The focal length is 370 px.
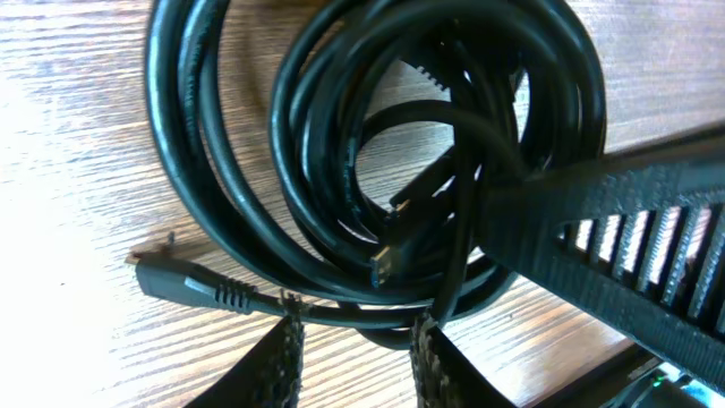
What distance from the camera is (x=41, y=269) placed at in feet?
0.37

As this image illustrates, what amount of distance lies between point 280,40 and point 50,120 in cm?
6.7

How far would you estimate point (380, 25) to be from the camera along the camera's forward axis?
0.276ft

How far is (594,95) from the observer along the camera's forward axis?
97mm

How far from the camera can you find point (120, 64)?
0.10 m

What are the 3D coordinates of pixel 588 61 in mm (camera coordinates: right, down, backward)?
(58, -37, -93)

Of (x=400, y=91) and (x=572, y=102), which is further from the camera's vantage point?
(x=400, y=91)

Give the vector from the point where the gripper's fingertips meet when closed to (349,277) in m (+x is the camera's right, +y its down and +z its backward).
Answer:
(-0.003, -0.014, -0.004)

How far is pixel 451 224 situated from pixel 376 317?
1.34 inches

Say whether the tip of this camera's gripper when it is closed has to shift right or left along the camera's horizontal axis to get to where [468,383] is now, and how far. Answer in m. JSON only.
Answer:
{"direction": "right", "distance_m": 0.019}

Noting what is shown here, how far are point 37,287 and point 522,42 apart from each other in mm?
158

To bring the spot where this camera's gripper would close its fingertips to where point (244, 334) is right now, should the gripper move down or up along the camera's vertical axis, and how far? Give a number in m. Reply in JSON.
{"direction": "down", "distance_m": 0.022}

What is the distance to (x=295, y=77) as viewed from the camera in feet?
0.30

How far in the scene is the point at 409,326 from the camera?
10.3cm

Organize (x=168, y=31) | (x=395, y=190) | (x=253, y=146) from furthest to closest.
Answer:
1. (x=395, y=190)
2. (x=253, y=146)
3. (x=168, y=31)

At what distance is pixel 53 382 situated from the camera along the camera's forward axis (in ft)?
0.42

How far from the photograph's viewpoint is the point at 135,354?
0.14 metres

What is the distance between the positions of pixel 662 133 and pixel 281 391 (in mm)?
283

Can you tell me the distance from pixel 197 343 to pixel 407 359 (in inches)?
4.76

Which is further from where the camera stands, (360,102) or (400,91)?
(400,91)

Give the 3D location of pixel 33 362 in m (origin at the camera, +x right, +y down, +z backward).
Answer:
(-0.111, 0.053, -0.122)

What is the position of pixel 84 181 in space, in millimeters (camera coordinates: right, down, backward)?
(-82, -7, -107)

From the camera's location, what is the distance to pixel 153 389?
0.485 ft

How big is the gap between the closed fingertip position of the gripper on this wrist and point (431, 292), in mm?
22

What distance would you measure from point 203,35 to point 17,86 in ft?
0.19

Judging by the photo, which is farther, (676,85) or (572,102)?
(676,85)

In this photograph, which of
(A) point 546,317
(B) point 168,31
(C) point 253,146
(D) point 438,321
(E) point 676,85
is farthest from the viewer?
(A) point 546,317
